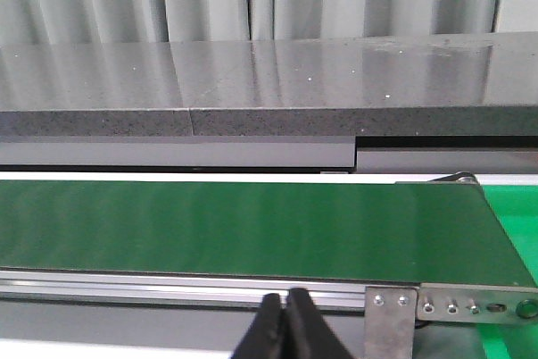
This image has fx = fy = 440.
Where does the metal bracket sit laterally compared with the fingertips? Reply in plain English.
It's 6.8 cm to the right.

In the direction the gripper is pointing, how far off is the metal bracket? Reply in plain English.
Still 14.4 cm.

